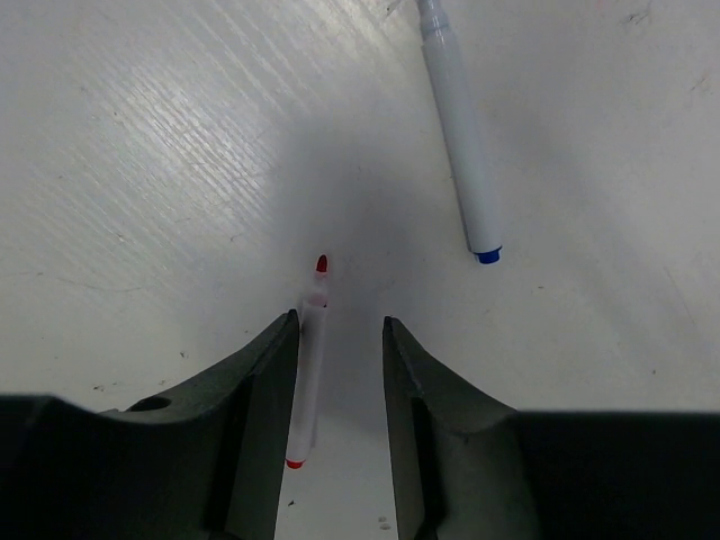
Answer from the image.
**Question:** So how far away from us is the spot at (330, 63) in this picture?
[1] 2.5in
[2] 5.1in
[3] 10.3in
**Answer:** 2

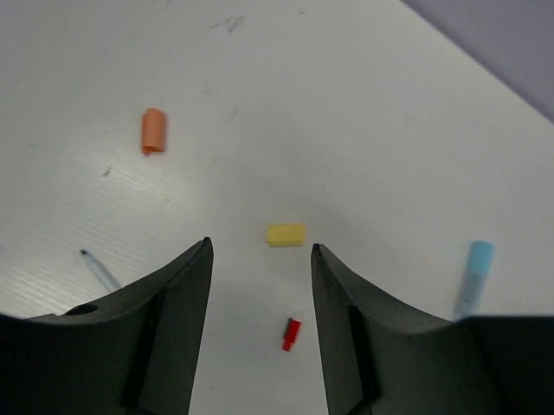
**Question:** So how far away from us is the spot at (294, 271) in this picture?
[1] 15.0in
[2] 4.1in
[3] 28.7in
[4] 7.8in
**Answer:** 1

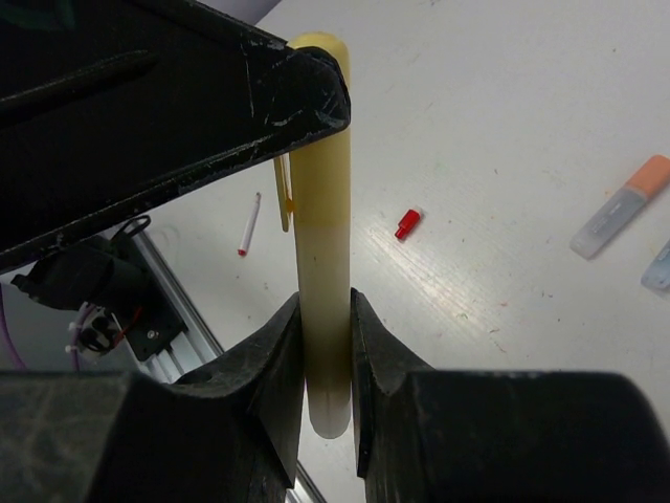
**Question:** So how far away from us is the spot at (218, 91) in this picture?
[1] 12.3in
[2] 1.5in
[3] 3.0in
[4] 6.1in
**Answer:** 3

